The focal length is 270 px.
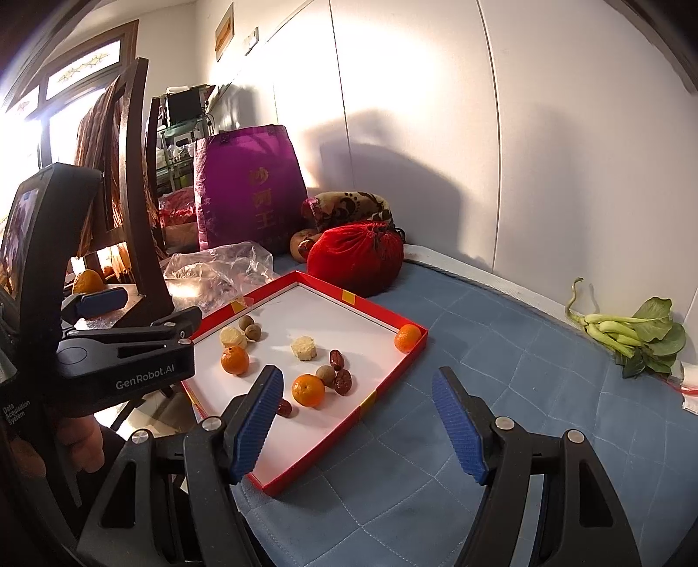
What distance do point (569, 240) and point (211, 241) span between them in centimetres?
69.4

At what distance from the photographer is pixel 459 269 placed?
466mm

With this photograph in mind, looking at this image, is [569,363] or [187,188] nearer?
[569,363]

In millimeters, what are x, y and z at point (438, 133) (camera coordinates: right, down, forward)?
(154, -306, 407)

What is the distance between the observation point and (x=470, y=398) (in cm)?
8.7

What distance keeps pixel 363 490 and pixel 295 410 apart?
0.367ft

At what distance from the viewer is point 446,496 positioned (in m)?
0.173

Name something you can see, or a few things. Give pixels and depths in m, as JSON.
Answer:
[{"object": "red-rimmed white tray", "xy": [374, 307], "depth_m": 0.375}]

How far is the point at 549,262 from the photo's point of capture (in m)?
0.354

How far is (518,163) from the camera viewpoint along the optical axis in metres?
0.324

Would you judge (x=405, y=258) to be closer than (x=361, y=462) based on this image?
No

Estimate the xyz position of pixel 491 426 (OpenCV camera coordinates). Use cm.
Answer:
(4.4, 4.1, 7.1)

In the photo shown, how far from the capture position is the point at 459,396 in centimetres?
9.0

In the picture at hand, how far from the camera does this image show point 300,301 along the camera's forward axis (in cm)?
42.8

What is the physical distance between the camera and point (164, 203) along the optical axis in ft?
2.075

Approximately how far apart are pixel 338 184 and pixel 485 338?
0.566m

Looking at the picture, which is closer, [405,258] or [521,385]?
[521,385]

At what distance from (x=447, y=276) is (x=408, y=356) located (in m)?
0.223
